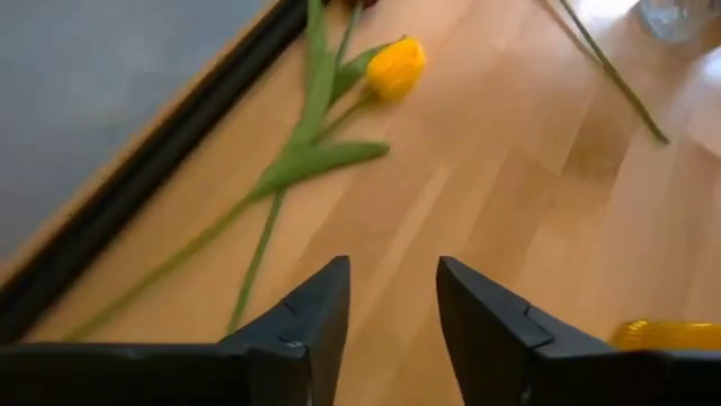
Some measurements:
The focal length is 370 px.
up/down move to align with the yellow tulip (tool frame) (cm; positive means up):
6.0
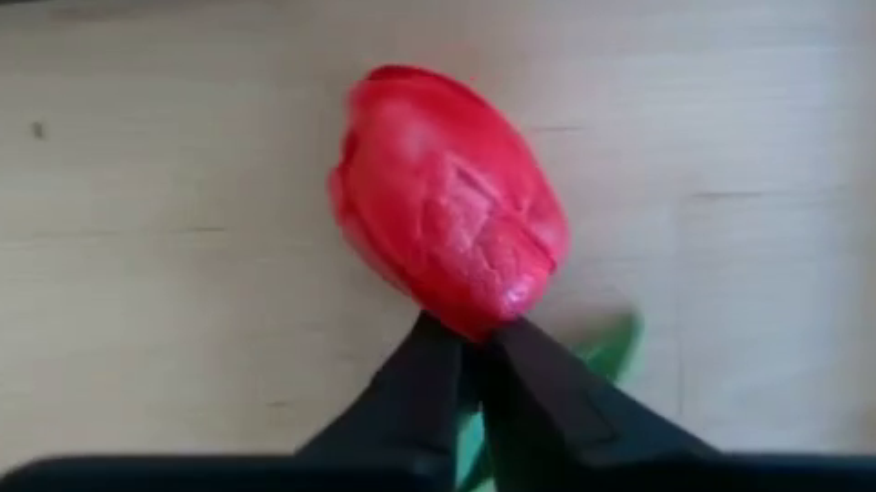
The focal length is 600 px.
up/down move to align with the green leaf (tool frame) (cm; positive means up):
-1.3
